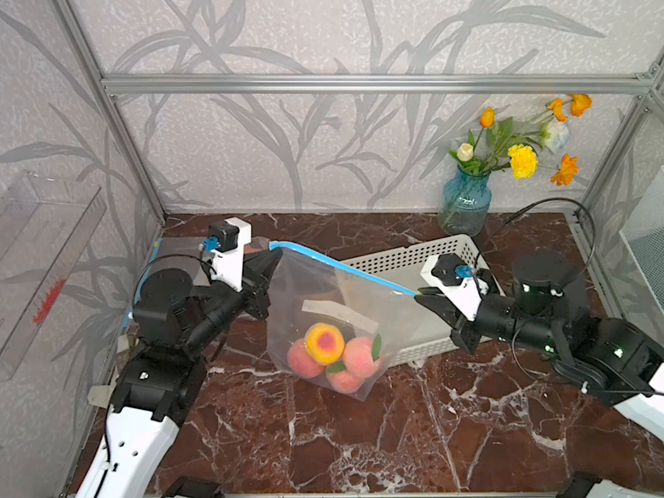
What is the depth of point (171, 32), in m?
0.894
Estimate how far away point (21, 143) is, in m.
0.767
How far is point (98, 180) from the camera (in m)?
1.000
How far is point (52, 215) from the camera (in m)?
0.839
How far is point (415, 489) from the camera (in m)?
0.795
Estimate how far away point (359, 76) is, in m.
0.972
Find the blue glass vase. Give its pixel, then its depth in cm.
(467, 199), 110.9 cm
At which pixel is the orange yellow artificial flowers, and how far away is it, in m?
(514, 147), 0.950 m
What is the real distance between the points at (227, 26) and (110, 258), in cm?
57.9
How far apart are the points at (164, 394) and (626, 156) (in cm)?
113.2
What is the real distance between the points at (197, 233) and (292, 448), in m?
0.624
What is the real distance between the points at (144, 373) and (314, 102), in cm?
72.4
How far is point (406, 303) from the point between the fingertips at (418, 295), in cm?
2.1
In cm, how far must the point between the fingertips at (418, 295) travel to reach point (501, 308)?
13.4
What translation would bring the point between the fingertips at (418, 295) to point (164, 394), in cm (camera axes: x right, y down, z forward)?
-30.4, 9.3, -15.7
